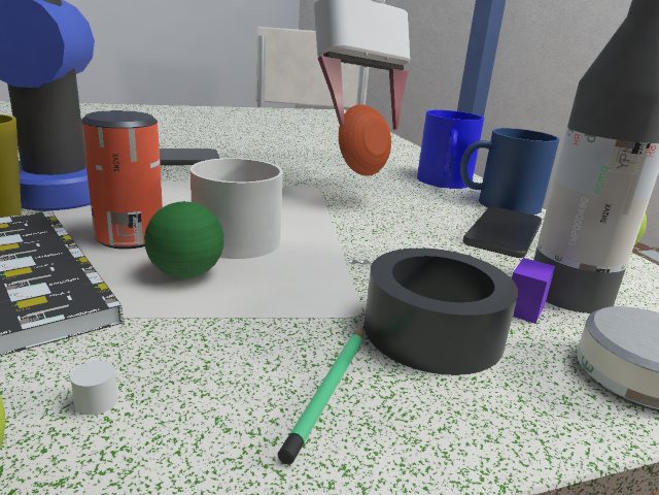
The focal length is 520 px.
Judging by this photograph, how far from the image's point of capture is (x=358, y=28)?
58.5 centimetres

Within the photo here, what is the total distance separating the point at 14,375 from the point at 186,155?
54.3 cm

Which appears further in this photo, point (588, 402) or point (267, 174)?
point (267, 174)

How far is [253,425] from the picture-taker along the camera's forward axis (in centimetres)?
29.9

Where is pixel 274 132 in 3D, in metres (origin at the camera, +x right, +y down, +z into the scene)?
(-0.114, -0.238, 1.069)

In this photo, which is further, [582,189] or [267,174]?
[267,174]

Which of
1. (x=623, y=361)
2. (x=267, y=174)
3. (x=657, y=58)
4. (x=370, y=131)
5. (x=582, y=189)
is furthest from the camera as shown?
(x=370, y=131)

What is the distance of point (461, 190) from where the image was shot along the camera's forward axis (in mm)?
779

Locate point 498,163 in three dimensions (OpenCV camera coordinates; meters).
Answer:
(0.223, -0.111, 0.681)

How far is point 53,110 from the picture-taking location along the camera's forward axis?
22.05 inches

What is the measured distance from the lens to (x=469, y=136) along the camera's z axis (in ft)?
2.474

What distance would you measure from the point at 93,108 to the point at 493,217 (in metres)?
0.938

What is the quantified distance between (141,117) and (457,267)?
1.042ft

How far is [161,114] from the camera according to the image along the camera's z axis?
1.153 metres

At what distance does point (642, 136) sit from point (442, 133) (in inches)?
15.00

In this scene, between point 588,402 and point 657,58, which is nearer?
point 588,402

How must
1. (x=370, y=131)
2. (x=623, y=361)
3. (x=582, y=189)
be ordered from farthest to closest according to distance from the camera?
(x=370, y=131)
(x=582, y=189)
(x=623, y=361)

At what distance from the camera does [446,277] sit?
1.400 ft

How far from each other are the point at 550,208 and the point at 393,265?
0.533 feet

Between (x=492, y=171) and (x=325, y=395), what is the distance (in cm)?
47.8

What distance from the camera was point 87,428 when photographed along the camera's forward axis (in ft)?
0.941

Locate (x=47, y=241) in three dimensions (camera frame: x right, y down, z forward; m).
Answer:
(-0.254, -0.005, 0.466)

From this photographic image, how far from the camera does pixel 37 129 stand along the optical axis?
1.843 ft
